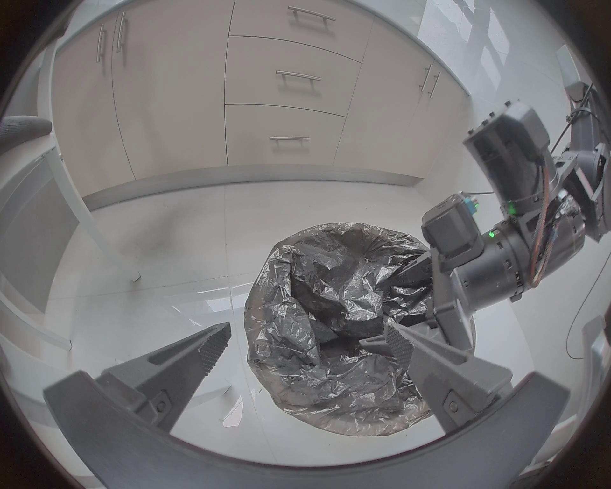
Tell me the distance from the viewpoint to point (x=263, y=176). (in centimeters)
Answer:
approximately 70.6 cm
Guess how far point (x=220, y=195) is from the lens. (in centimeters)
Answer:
approximately 61.1 cm
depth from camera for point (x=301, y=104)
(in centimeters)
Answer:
approximately 46.6 cm
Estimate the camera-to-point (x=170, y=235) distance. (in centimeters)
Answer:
approximately 44.6 cm
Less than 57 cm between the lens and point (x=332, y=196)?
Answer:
no
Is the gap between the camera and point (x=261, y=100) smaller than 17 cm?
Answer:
no
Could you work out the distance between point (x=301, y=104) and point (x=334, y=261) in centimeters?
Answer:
approximately 57.8 cm
